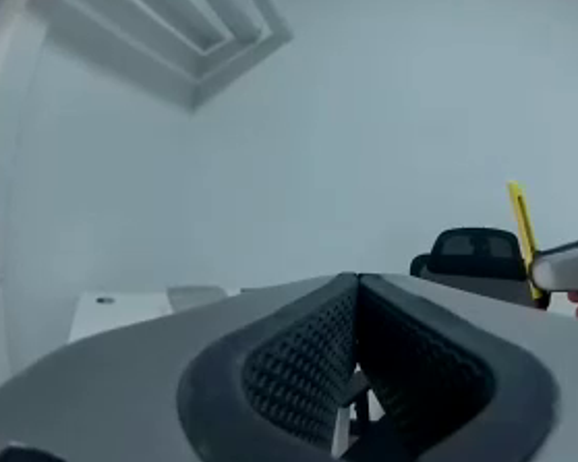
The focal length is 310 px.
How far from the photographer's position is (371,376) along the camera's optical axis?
0.369 ft

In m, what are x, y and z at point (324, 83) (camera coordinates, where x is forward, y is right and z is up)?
(1.390, 0.156, 0.704)

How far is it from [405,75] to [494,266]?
36.88 inches

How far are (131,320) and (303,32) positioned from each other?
1.468 metres

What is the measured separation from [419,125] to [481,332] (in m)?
1.408

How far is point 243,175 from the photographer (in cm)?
155.4

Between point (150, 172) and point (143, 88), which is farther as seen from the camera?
point (150, 172)

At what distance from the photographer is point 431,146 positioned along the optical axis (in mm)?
1268

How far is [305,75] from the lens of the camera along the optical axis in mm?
1414

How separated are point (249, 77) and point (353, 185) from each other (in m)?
0.787

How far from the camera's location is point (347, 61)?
4.407ft

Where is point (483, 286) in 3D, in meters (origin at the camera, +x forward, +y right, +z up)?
(1.026, 0.675, -0.240)

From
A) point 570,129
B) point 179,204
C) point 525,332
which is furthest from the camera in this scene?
point 179,204

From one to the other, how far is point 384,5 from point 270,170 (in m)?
1.051

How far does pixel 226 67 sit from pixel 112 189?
0.861 m

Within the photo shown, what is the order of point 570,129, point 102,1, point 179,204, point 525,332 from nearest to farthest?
point 525,332 → point 102,1 → point 570,129 → point 179,204

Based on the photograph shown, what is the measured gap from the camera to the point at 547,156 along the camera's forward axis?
110.9cm

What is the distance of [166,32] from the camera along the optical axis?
1.289m

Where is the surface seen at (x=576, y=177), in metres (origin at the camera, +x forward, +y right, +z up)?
(1.077, 1.317, 0.149)

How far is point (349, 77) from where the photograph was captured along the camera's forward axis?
1348 mm

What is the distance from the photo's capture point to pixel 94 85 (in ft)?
3.368

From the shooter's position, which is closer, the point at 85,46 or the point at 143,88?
the point at 85,46

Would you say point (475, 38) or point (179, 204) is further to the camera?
point (179, 204)
